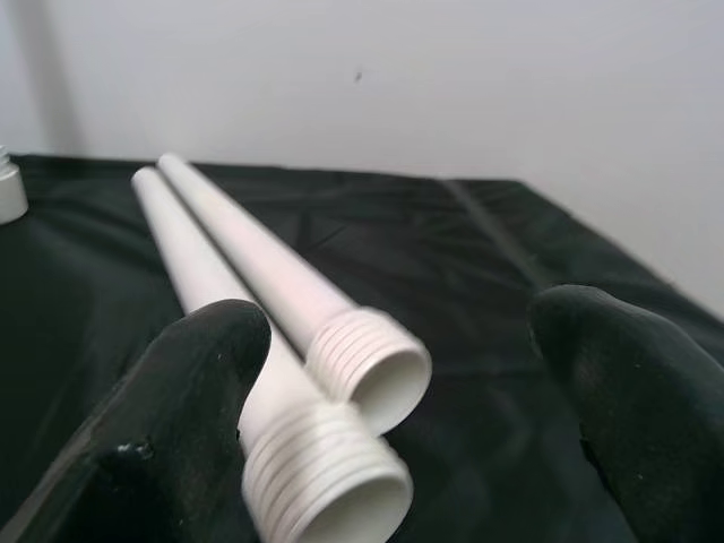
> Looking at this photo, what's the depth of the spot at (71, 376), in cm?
Around 20.4 centimeters.
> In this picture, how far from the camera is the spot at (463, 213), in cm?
Around 42.7 centimeters.
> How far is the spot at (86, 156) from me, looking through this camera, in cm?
Around 48.4 centimeters.
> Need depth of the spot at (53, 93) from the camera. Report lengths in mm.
Around 455 millimeters.
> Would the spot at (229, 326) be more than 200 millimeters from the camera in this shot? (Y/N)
N.
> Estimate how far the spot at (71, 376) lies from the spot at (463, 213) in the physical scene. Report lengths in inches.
Around 13.0 inches.
